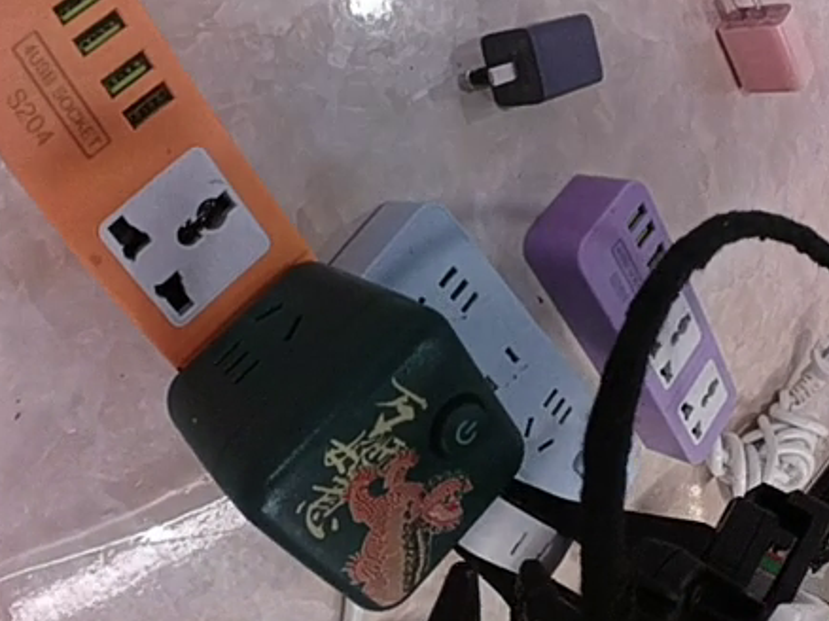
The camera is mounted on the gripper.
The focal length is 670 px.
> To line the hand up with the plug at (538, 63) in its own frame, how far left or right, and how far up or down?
right: 1.7 cm, up: 4.8 cm
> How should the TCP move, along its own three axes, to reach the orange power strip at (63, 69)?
left: 9.7 cm, up: 6.9 cm, forward: 7.1 cm
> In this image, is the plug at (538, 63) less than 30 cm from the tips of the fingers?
yes
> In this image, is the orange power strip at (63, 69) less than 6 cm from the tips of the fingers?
no
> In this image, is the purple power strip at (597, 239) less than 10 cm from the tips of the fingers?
no
